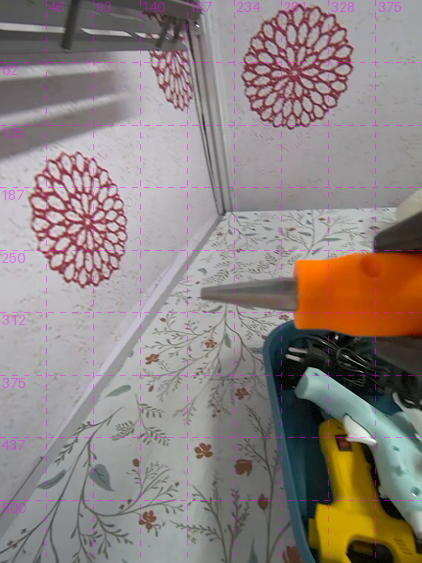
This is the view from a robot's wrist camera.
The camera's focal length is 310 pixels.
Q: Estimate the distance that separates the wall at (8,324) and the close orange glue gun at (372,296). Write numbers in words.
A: Thirty-three centimetres.
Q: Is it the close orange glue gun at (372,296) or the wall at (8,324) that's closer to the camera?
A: The close orange glue gun.
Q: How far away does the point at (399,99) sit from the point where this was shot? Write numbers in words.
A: Sixty-four centimetres.
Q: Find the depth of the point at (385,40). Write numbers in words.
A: Fifty-nine centimetres.
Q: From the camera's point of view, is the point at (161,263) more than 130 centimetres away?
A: No.
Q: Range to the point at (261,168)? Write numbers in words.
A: Eighty centimetres.
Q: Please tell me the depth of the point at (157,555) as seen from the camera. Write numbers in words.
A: Twenty-three centimetres.
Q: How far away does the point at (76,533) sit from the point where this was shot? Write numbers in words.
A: Twenty-five centimetres.
